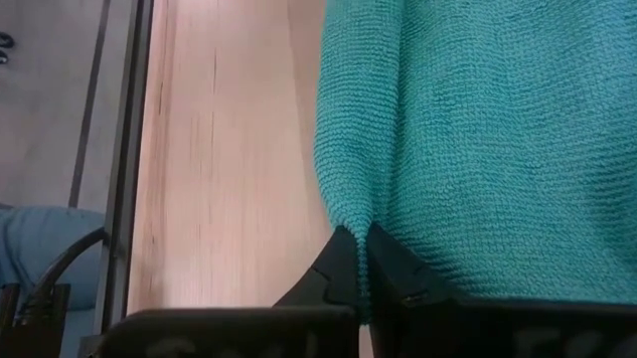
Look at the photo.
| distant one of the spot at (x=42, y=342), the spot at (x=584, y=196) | spot at (x=42, y=342) |
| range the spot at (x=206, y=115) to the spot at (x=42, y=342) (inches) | 5 |
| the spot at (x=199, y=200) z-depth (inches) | 6 |
